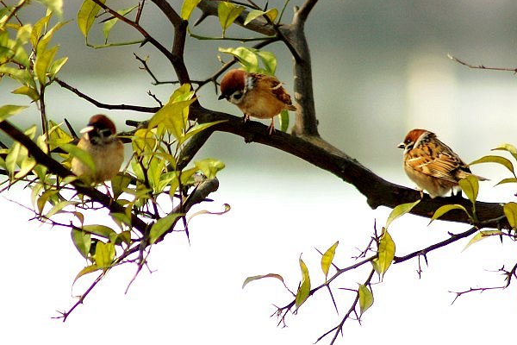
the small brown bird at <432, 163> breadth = 7 centimeters.
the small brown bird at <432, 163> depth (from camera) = 148 centimeters.
